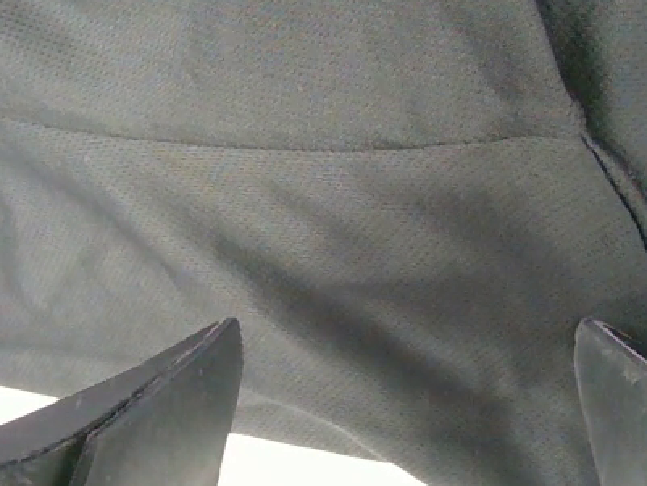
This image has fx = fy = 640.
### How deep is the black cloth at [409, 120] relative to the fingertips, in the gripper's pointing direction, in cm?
3.2

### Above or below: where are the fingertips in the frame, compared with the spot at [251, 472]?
above

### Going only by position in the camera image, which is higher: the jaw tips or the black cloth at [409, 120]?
the black cloth at [409, 120]

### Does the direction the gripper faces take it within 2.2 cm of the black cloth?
no

